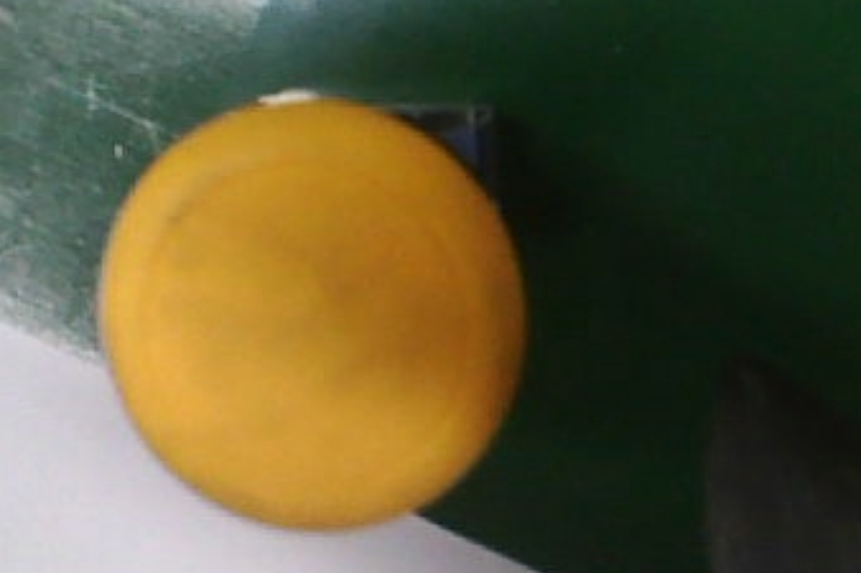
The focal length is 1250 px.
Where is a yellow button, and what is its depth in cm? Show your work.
Position in the image: (312, 296)
Endpoints: (312, 100), (312, 525)
Size in pixels = 525 - 100 = 425 px
Actual size ≈ 4.1 cm
Distance from the camera = focal length · actual size / size in pixels = 1250 · 4.1 / 425 = 12.1 cm
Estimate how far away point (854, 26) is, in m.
0.176
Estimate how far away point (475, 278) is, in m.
0.118
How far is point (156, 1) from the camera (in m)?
0.184
